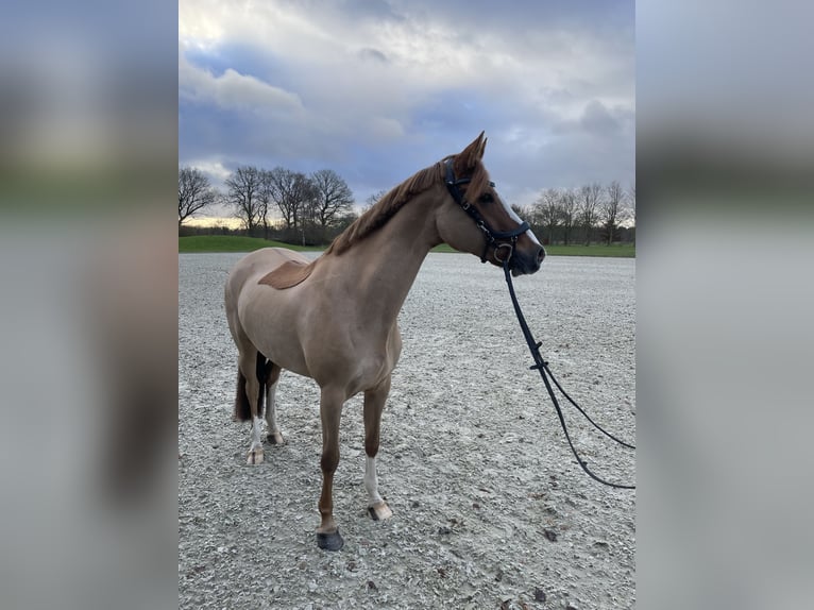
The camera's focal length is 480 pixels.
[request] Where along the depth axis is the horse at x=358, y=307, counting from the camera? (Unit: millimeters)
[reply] Depth: 2669 mm.
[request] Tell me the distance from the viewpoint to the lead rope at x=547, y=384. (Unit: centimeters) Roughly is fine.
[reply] The depth is 213 cm.
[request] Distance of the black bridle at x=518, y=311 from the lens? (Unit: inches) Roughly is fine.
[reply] 95 in.
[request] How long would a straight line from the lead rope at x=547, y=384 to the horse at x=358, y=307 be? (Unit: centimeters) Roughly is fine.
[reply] Close to 109 cm.
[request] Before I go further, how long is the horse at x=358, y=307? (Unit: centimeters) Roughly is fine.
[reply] 226 cm or so.
